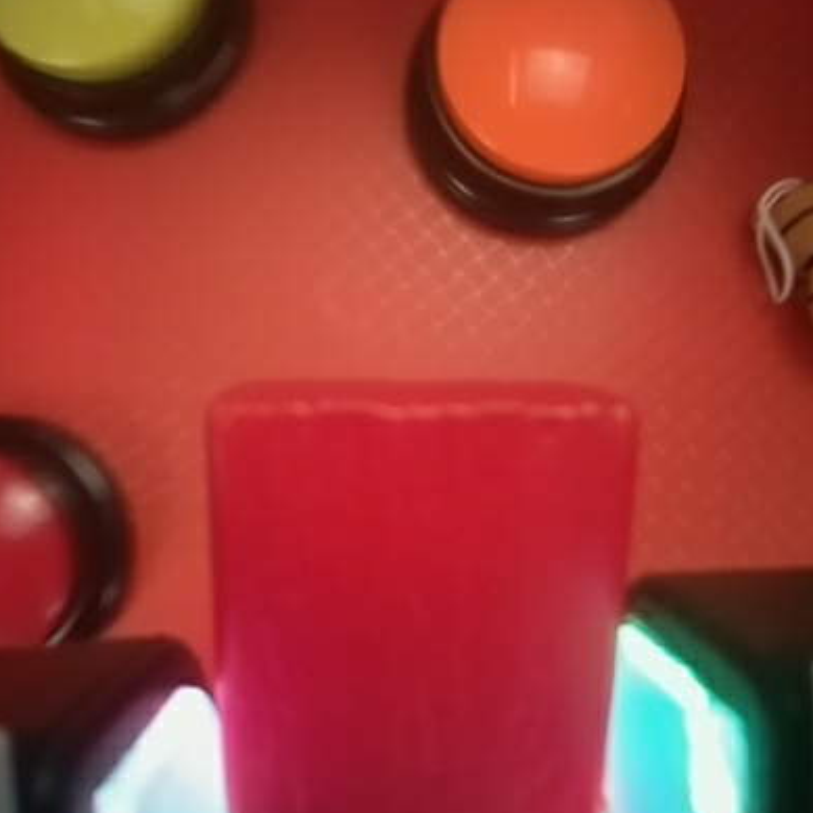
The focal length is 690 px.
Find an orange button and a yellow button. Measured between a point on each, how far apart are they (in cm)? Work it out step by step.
Orange button: at (561, 38), depth ≈ 18.0 cm
Yellow button: at (93, 3), depth ≈ 18.2 cm
Gap in the image plane ≈ 12.9 cm
Depth gap = 18.2 - 18.0 = 0.2 cm
Total distance = √(gap in the image plane² + depth gap²) = √(12.9² + 0.2²) = 12.9 cm
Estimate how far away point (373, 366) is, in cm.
22.2
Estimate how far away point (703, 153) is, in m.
0.220
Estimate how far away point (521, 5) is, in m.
0.180
